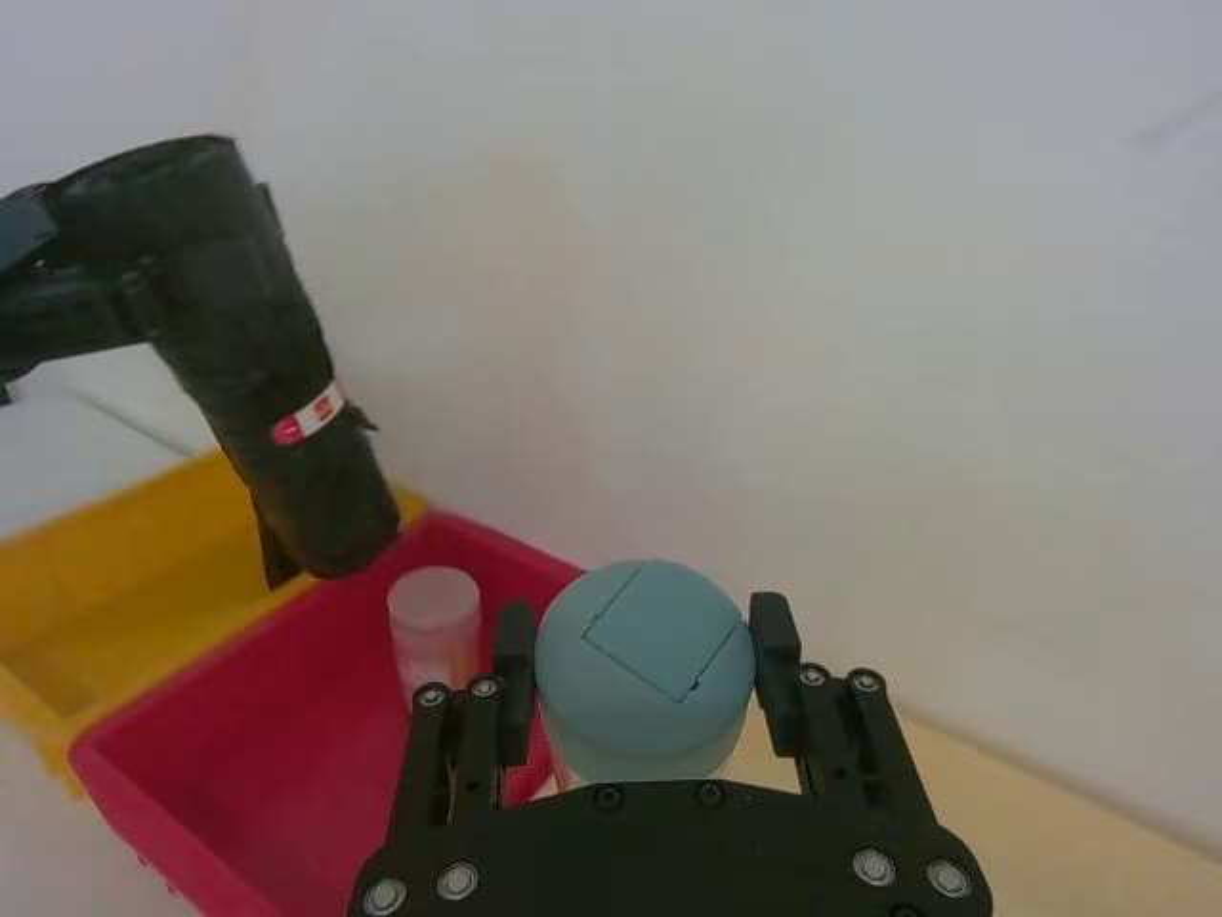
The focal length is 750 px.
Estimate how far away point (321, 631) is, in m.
0.430
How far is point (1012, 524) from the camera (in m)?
0.310
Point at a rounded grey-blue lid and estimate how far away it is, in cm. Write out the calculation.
Location: (642, 671)
Edge pixels: (535, 674), (755, 667)
Apparent span = sqrt((755 - 535)^2 + (674 - 667)^2) = 220 px
Physical span ≈ 4.6 cm
Distance from the camera = focal length * physical span / apparent span = 750 * 4.6 / 220 = 15.7 cm
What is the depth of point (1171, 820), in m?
0.324
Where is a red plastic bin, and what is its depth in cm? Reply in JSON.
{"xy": [189, 765], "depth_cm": 37.7}
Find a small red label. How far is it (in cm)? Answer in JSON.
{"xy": [306, 417], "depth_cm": 25.0}
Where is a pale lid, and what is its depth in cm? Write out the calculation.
Location: (430, 621)
Edge pixels: (388, 597), (478, 597)
Apparent span = 478 - 388 = 90 px
Physical span ≈ 4.8 cm
Distance from the camera = focal length * physical span / apparent span = 750 * 4.8 / 90 = 40.0 cm
